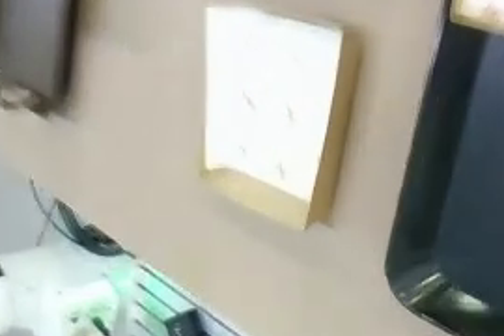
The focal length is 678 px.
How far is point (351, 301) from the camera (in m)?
0.49
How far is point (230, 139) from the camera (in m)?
0.53
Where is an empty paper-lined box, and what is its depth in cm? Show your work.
Pixel: (277, 107)
Opposite edges: (249, 207), (288, 17)
Span in pixels = sqrt((288 - 249)^2 + (207 - 17)^2) = 194 px
True span ≈ 14.6 cm
Depth = focal length * true span / span in pixels = 678 * 14.6 / 194 = 51.0 cm
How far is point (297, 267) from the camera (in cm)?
52.2
